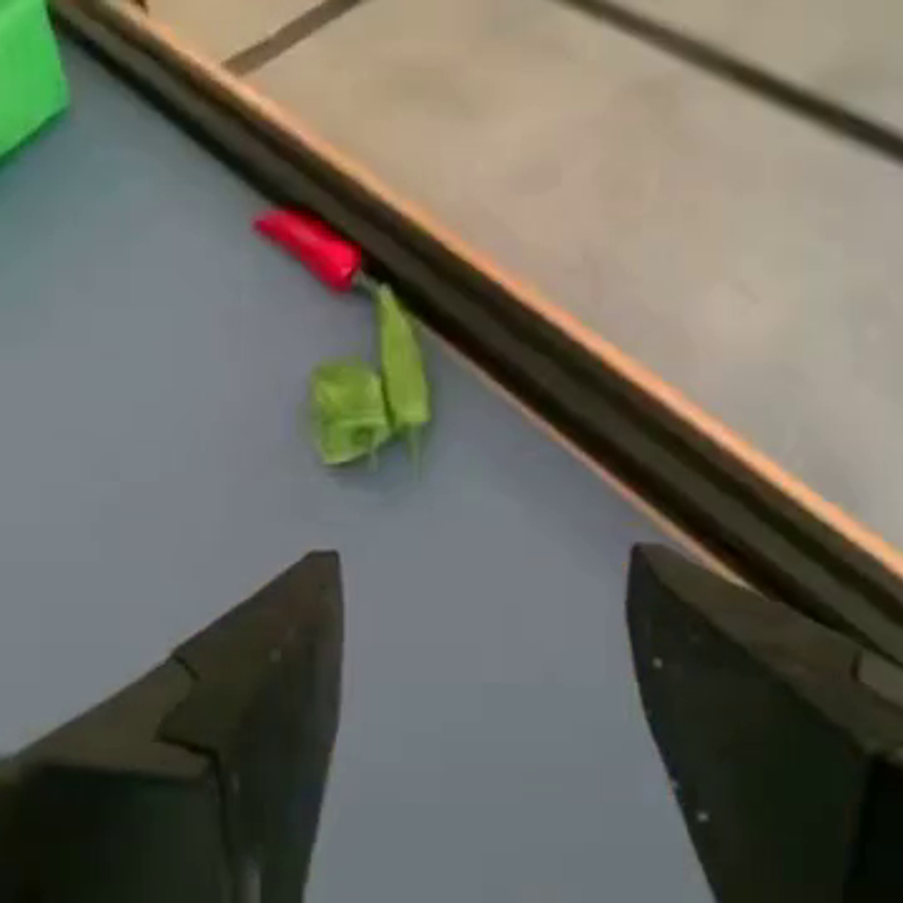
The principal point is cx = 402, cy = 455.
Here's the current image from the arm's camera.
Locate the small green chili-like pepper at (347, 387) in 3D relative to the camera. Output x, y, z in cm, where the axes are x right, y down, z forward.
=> (-1.7, -1.9, 25.1)
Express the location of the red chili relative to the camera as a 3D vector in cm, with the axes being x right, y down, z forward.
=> (-3.8, -7.7, 29.5)
